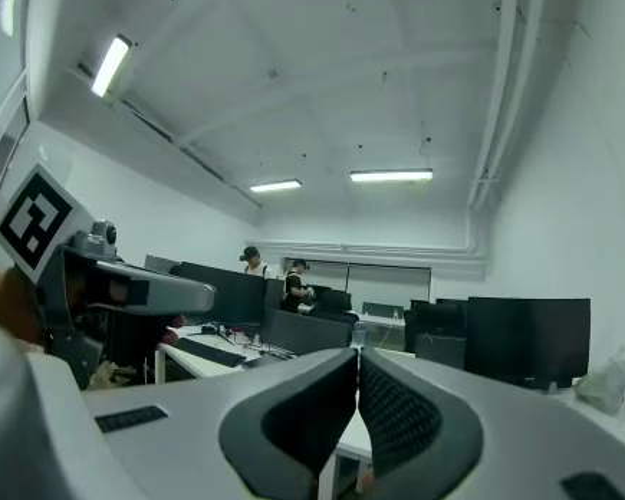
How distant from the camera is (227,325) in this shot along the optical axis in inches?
56.07

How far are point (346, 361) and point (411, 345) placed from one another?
1793 mm

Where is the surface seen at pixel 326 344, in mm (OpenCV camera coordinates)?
(69, 545, 1210)

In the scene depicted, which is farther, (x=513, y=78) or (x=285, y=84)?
(x=285, y=84)

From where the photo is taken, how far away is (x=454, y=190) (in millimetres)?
3315

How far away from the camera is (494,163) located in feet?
5.940

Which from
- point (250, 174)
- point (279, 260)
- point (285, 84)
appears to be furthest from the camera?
point (279, 260)

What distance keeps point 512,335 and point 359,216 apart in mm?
3752

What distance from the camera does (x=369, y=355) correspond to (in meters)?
0.095

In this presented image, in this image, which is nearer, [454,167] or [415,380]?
[415,380]

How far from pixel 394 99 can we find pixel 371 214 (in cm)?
227.5

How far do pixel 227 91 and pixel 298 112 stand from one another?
1.044 meters

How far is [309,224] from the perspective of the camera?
485.1 centimetres

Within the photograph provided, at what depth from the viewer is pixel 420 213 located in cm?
359.7

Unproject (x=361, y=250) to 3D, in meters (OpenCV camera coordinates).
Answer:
(0.905, 0.015, 3.978)

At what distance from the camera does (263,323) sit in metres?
1.479

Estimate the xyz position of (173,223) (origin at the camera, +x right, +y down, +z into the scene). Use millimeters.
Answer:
(-2627, -473, 3907)

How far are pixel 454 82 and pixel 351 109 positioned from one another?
4.287ft

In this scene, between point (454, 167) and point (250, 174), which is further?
point (250, 174)

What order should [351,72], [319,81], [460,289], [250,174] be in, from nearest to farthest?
[351,72] → [319,81] → [460,289] → [250,174]

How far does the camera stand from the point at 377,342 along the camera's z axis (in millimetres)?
3522

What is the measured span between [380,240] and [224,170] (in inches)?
146.52

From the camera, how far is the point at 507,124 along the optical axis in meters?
1.261
